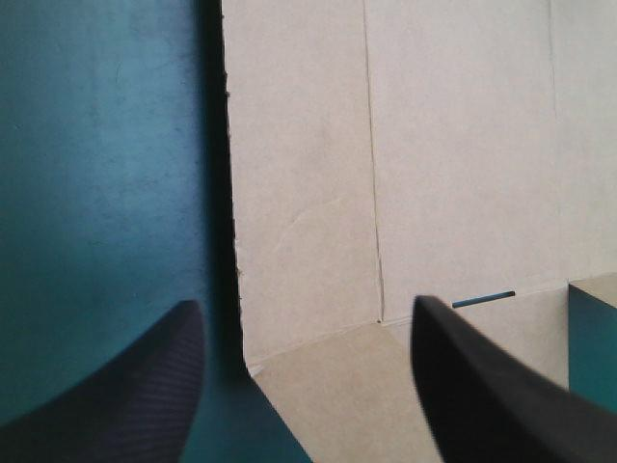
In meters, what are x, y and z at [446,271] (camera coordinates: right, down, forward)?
(0.096, 0.043, 0.324)

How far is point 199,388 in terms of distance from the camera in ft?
0.38

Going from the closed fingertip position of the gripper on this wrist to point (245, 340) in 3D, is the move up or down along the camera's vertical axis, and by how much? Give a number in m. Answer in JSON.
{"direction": "down", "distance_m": 0.039}

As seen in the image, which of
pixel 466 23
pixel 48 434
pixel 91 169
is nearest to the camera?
pixel 48 434

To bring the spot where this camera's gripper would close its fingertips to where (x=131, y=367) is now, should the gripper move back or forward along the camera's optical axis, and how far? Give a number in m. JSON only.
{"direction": "back", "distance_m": 0.035}

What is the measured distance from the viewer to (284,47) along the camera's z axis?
262 mm

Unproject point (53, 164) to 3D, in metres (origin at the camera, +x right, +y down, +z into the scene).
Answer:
(-0.110, -0.019, 0.211)

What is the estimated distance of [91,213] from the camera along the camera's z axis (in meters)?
0.22

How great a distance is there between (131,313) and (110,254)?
1.17 inches

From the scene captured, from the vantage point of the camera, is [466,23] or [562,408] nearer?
[562,408]

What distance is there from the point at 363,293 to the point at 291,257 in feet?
0.18

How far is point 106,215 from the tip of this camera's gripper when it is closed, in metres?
0.14

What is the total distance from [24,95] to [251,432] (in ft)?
0.65

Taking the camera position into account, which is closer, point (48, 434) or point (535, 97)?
point (48, 434)

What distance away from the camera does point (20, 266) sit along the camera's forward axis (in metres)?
0.20

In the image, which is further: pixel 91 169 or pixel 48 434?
pixel 91 169

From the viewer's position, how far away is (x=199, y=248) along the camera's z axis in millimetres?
242

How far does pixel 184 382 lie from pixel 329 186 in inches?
7.34

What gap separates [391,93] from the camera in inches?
11.74

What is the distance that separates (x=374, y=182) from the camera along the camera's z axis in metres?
0.29

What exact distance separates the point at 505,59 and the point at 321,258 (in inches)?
8.06

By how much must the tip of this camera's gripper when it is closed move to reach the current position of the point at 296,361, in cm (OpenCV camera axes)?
(-0.6, 5.1, 13.6)

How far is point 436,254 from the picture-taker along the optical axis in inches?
12.58

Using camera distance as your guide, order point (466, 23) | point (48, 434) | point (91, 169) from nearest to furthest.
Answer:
point (48, 434), point (91, 169), point (466, 23)

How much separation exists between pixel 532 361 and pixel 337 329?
0.18 m

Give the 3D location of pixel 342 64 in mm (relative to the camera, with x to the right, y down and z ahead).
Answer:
(22, -84, 280)

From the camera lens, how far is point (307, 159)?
0.27m
